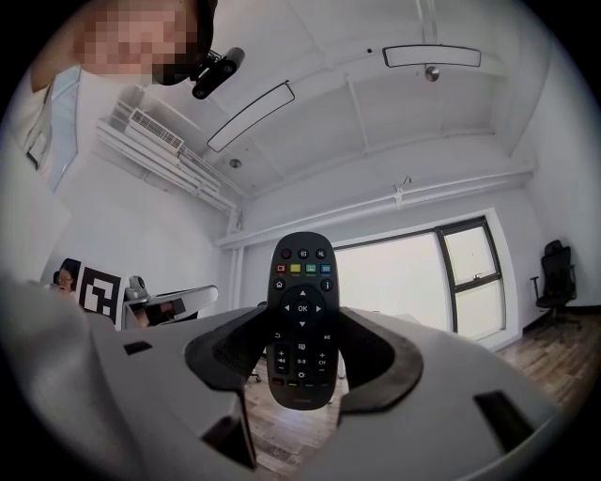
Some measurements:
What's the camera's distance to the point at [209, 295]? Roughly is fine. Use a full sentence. From the look of it, the point at [209, 295] is 18 cm from the camera.
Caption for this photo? A gripper holds up a black remote control in a white room with a large window.
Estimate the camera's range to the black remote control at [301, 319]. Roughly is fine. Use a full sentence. The scene depth at the black remote control at [301, 319] is 9 cm.
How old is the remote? Can't tell from the photo.
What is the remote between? The two dark gripper jaws.
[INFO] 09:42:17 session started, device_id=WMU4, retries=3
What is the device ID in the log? WMU4
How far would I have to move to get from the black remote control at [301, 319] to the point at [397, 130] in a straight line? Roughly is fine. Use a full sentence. The estimated distance from the point at [397, 130] to the black remote control at [301, 319] is 272 cm.
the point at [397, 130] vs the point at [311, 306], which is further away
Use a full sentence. Of the point at [397, 130] and the point at [311, 306], the more distant from the viewpoint is the point at [397, 130].
